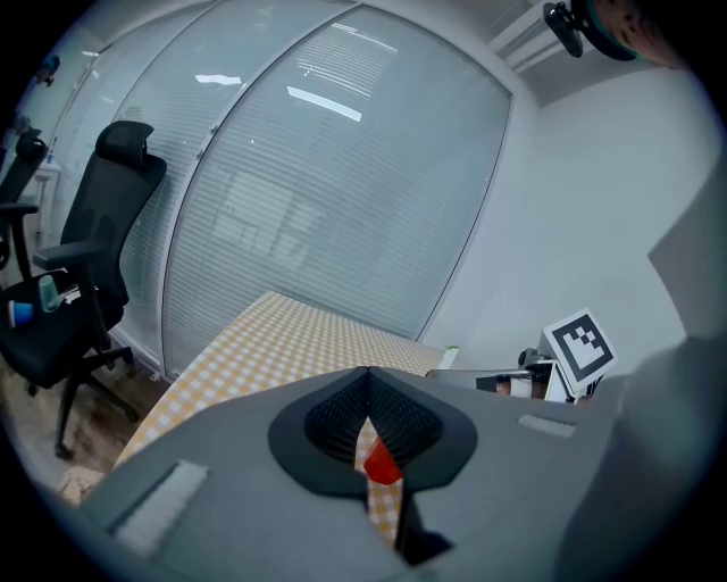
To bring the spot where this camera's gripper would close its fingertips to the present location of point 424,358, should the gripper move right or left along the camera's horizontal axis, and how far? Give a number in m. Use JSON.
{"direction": "right", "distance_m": 0.195}

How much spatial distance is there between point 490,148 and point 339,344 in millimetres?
1060

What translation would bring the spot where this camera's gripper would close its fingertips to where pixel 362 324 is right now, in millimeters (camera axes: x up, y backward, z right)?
(-74, -486, -13)

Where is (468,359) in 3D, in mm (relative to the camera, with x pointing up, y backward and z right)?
(-334, -696, 487)

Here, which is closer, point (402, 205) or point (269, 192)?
point (269, 192)

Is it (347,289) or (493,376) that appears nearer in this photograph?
(493,376)

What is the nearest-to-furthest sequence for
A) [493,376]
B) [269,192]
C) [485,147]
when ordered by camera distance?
1. [493,376]
2. [269,192]
3. [485,147]

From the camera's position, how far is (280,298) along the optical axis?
1.548 feet

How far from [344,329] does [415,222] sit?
17.71 inches

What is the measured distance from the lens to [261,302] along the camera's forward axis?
1.295 feet

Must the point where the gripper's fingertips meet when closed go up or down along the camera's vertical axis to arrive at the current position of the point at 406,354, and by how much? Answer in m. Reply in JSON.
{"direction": "down", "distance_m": 0.156}

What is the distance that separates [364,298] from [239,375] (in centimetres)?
47.4

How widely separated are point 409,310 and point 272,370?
547 mm

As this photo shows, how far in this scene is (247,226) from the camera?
1.596ft

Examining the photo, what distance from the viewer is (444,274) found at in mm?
662

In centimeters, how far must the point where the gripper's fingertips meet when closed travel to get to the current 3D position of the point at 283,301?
42.8

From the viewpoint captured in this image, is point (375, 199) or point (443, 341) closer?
point (375, 199)

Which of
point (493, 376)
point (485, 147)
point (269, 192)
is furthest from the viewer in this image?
point (485, 147)

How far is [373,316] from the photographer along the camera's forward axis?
64.3 centimetres

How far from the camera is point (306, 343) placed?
333 mm

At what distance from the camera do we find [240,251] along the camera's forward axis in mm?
499

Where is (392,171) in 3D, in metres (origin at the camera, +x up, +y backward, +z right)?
(0.418, -0.535, 0.100)

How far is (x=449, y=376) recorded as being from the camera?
0.15m

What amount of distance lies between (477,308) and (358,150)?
0.81 meters

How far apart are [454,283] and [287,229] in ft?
2.18

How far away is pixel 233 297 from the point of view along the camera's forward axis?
20.56 inches

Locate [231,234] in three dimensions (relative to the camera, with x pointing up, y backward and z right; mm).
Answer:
(182, -480, -450)
